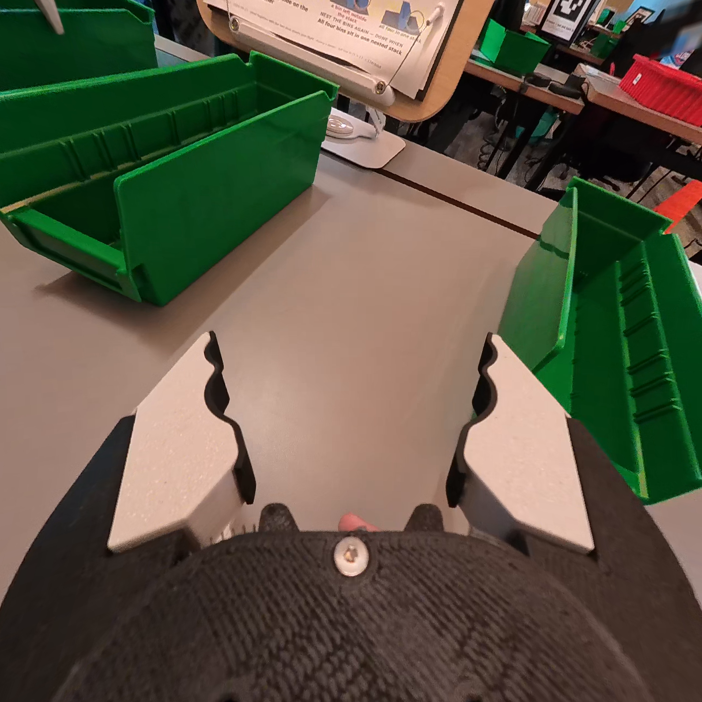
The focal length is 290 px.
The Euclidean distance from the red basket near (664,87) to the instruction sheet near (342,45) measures 158.4 cm.
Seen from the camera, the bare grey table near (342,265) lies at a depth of 30.7 cm.
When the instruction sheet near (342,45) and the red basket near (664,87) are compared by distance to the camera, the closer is the instruction sheet.
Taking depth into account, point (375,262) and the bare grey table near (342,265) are 4.0 cm apart.
